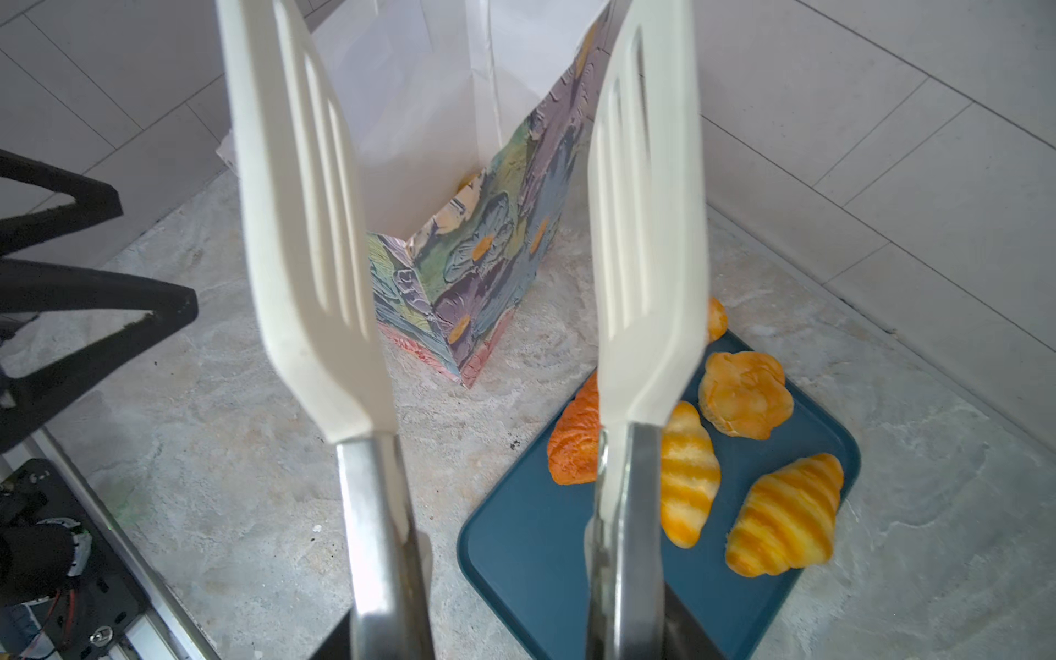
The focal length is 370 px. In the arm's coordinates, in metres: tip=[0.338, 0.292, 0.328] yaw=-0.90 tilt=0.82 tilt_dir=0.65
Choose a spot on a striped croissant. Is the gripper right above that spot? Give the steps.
Striped croissant: pixel (782, 530)
Spot straight below the gripper: (501, 518)
Gap right in the picture ≈ 0.261 m
Gap up in the picture ≈ -0.011 m
Picture right, in the arm's axes = (cos(yaw), sin(yaw)) = (cos(-0.90), sin(-0.90)) = (0.622, -0.783)
Picture up, in the arm's axes = (-sin(yaw), cos(yaw)) = (0.783, 0.622)
Move = gap right * picture right + gap up * picture up = 0.261 * (0.622, -0.783) + (-0.011) * (0.783, 0.622) = (0.154, -0.211) m
Target = tip + move = (0.338, 0.292) + (0.154, -0.211) = (0.492, 0.081) m
Distance to move = sqrt(0.154^2 + (-0.211)^2) = 0.261 m
Lined up (within 0.02 m)? 0.261 >= 0.02, so no
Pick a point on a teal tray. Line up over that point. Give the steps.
Teal tray: pixel (522, 565)
Spot straight below the gripper: (501, 518)
Gap right in the picture ≈ 0.022 m
Gap up in the picture ≈ -0.040 m
Picture right, in the arm's axes = (cos(yaw), sin(yaw)) = (cos(-0.90), sin(-0.90)) = (0.622, -0.783)
Picture up, in the arm's axes = (-sin(yaw), cos(yaw)) = (0.783, 0.622)
Move = gap right * picture right + gap up * picture up = 0.022 * (0.622, -0.783) + (-0.040) * (0.783, 0.622) = (-0.018, -0.042) m
Target = tip + move = (0.338, 0.292) + (-0.018, -0.042) = (0.320, 0.250) m
Distance to move = sqrt((-0.018)^2 + (-0.042)^2) = 0.046 m
Already lined up (within 0.02 m)? 0.046 >= 0.02, so no
